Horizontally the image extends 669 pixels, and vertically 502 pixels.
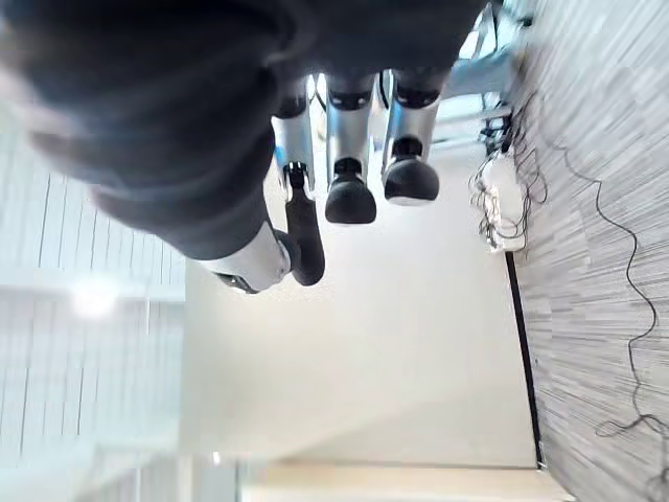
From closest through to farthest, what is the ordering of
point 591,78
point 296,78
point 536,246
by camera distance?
1. point 296,78
2. point 591,78
3. point 536,246

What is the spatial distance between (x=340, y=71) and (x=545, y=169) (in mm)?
1708

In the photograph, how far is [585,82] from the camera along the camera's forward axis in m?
1.140

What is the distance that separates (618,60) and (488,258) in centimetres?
100.4

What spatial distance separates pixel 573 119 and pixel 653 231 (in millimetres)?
540

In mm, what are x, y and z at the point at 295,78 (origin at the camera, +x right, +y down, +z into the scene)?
(-6, -45, 79)

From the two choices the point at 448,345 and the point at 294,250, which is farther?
the point at 448,345

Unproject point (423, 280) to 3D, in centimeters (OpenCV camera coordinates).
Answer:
(58.1, 7.7, 182.4)

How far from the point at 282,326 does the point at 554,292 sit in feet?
4.326

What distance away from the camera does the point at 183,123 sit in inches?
2.49

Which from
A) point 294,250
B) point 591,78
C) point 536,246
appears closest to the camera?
point 294,250

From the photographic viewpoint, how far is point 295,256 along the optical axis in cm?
17.0

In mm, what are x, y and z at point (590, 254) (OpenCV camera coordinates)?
(978, -44, 1192)

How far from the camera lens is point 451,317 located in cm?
176.5

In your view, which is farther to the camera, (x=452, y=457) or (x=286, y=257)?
(x=452, y=457)

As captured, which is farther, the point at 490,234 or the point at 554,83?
the point at 490,234

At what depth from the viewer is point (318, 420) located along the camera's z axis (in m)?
1.737

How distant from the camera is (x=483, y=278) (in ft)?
5.853

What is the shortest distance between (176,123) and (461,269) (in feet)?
6.322

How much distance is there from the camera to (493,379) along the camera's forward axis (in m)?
1.671

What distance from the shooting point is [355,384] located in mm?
1753

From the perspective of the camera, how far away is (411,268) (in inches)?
72.64
